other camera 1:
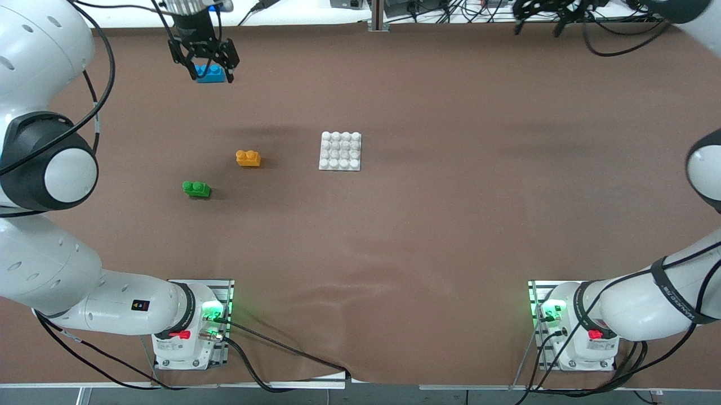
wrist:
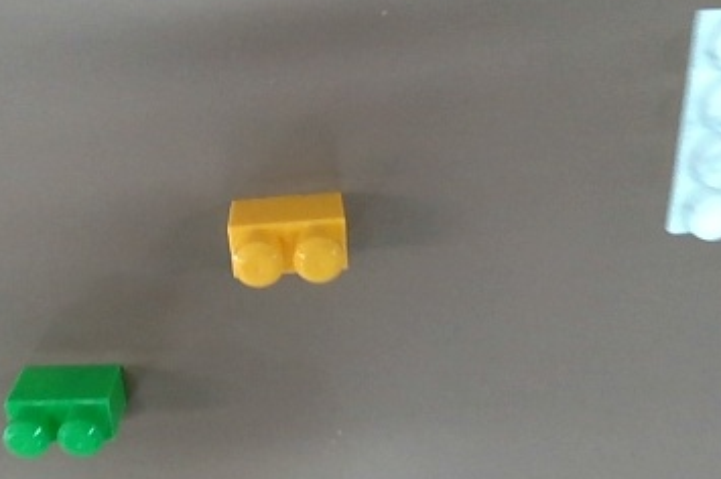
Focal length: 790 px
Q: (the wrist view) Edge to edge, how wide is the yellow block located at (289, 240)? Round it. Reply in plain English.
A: Around 0.06 meters across.
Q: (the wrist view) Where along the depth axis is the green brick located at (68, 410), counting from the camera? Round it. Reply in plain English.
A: It's roughly 0.46 meters from the lens.
